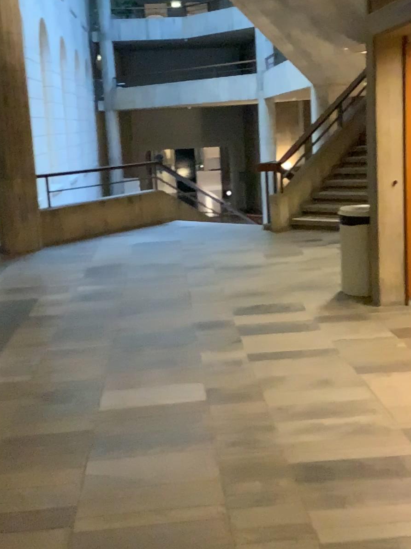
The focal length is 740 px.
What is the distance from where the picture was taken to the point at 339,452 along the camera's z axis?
3.41 m

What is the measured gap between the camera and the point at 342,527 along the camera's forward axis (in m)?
2.79

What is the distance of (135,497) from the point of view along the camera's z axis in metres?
3.10

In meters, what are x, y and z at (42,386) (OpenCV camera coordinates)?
(-0.97, 0.66, 4.47)

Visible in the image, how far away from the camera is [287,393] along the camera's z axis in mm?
4138

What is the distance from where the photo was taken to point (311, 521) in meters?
2.85

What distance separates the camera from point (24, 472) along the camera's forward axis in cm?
337

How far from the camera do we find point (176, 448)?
3.53 metres

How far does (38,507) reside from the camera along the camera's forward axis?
3.07 meters

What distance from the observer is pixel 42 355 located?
505 centimetres
